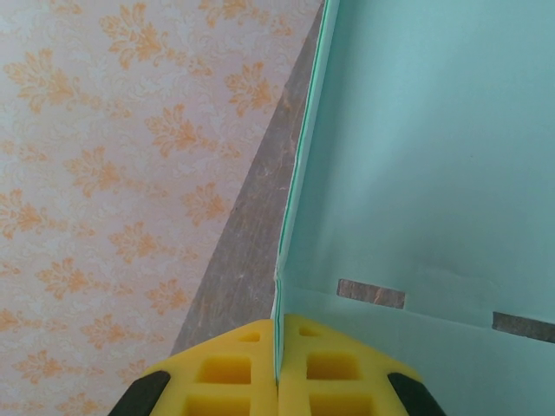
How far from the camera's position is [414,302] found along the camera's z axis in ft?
0.363

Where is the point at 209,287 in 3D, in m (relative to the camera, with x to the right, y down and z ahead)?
(-0.079, 0.097, 0.421)

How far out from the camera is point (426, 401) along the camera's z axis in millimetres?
55

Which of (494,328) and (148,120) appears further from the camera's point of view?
(148,120)

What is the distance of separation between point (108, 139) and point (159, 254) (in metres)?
0.150

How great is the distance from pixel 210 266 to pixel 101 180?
0.166 m

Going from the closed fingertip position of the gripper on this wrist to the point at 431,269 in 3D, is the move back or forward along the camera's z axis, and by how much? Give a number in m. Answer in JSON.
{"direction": "forward", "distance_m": 0.018}

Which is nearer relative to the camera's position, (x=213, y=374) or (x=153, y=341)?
(x=213, y=374)

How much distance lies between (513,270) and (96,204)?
0.386 metres

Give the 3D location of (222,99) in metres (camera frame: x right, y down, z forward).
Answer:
(-0.055, -0.118, 0.368)

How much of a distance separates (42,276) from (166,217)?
0.158m

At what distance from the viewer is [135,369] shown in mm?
491

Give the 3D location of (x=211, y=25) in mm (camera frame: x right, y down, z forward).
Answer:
(-62, -182, 336)

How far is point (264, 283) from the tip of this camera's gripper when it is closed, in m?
0.207

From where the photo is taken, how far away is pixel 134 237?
406 millimetres

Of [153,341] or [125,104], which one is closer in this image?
[125,104]

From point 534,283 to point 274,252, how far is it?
213 mm

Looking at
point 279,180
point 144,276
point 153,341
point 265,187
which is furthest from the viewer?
point 153,341

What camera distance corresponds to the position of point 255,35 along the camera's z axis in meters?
0.351

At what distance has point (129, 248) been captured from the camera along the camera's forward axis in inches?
16.16

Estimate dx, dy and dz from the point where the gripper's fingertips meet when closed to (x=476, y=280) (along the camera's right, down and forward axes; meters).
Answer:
(0.062, -0.012, 0.012)

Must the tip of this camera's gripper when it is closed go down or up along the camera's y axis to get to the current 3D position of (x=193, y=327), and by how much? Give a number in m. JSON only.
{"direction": "down", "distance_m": 0.116}

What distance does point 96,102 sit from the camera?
0.336 m

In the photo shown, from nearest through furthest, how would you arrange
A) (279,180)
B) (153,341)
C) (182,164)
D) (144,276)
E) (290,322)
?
(290,322) → (279,180) → (182,164) → (144,276) → (153,341)

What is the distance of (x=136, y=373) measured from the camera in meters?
0.496

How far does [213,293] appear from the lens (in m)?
0.402

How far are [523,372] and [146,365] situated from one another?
1.663 feet
